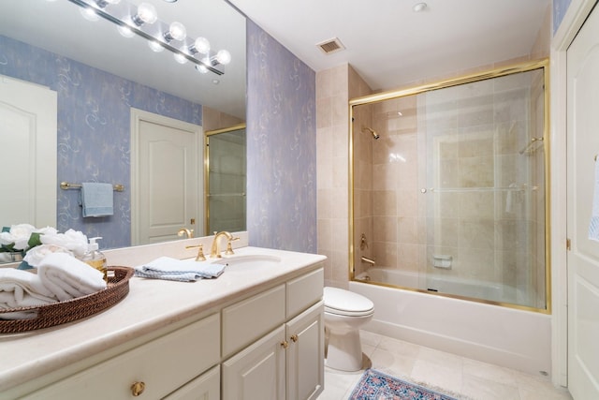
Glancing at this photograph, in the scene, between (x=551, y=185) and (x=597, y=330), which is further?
(x=551, y=185)

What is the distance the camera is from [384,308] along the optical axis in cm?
225

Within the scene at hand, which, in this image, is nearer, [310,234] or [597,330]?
[597,330]

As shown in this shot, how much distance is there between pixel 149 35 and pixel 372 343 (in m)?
2.48

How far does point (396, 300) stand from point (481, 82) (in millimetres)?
1864

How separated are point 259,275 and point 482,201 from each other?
2.13 meters

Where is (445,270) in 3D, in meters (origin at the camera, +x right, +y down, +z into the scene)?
(1.29, 0.62, 2.39)

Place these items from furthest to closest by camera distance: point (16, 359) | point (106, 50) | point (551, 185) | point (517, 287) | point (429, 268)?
point (429, 268)
point (517, 287)
point (551, 185)
point (106, 50)
point (16, 359)

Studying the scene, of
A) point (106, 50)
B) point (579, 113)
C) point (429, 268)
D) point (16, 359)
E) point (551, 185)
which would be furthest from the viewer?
point (429, 268)

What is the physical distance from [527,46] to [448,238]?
170cm

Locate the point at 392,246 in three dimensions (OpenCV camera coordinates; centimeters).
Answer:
(100, 50, 291)

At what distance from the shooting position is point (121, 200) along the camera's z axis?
121 centimetres

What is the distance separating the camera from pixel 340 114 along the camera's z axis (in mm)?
2496

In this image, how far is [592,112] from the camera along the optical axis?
1241mm

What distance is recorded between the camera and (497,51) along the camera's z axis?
2320 millimetres

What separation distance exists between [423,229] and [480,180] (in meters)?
0.68

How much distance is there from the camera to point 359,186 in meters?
2.64

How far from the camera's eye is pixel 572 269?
1491mm

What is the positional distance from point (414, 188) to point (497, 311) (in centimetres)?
128

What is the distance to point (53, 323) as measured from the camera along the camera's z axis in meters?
0.63

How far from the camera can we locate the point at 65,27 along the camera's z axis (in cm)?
105

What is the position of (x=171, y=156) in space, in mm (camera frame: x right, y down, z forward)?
(-661, -223, 1401)
